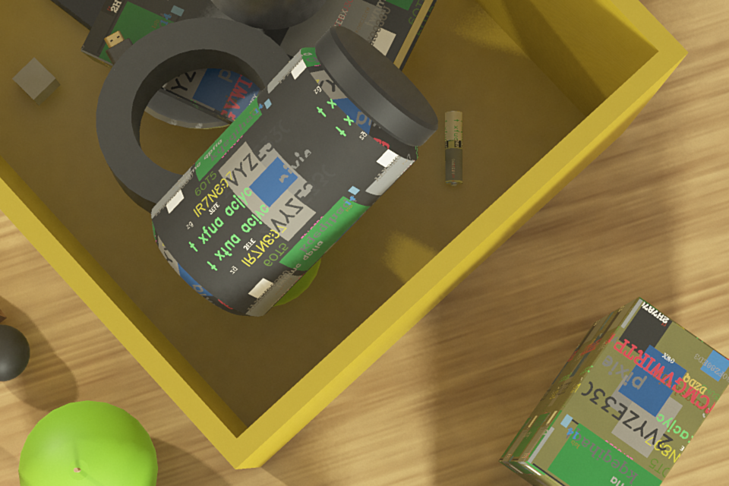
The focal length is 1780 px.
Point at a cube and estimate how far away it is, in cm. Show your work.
Pixel: (36, 81)
Edges: (23, 67), (50, 94)
Apparent size = √((50 − 23)² + (94 − 67)²) = 38 px
True size ≈ 2.3 cm
Depth = focal length × true size / apparent size = 1780 × 2.3 / 38 = 107.7 cm
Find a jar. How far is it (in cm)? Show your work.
Pixel: (292, 173)
Edges: (187, 281), (395, 66)
Apparent size = √((395 − 187)² + (281 − 66)²) = 299 px
True size ≈ 15.2 cm
Depth = focal length × true size / apparent size = 1780 × 15.2 / 299 = 90.5 cm
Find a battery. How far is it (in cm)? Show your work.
Pixel: (453, 147)
Edges: (453, 111), (453, 185)
Apparent size = 185 − 111 = 74 px
True size ≈ 4.6 cm
Depth = focal length × true size / apparent size = 1780 × 4.6 / 74 = 110.6 cm
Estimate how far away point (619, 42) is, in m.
0.917
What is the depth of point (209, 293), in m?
0.882
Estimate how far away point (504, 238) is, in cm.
103.0
